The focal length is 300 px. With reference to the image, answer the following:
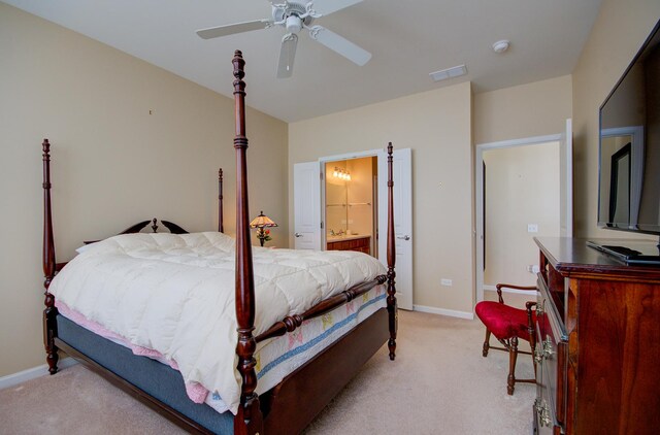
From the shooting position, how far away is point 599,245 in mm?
1236

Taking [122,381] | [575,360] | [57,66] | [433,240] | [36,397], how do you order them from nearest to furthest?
[575,360] → [122,381] → [36,397] → [57,66] → [433,240]

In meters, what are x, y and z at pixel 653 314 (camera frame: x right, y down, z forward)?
(0.82, 0.25, 0.75)

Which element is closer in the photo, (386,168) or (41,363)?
(41,363)

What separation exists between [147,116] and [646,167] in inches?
148

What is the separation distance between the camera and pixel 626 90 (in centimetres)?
122

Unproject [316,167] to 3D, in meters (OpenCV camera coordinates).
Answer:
(-0.22, -0.79, 4.66)

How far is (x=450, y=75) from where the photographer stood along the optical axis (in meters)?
3.38

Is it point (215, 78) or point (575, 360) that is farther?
point (215, 78)

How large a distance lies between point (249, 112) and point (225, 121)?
1.46 feet

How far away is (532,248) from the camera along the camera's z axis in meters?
4.42

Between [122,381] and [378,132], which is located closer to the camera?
[122,381]

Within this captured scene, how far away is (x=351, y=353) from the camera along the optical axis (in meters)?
1.94

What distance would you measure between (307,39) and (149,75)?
69.7 inches

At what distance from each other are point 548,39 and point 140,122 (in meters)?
4.02

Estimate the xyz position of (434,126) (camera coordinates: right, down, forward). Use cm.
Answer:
(133, -116, 377)

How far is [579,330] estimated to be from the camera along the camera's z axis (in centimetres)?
81

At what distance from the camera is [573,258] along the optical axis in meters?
0.96

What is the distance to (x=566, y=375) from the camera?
0.86 meters

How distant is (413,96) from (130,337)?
389 cm

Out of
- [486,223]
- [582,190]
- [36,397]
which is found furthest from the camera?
[486,223]

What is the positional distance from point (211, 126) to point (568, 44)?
3.92m

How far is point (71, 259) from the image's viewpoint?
2.54m
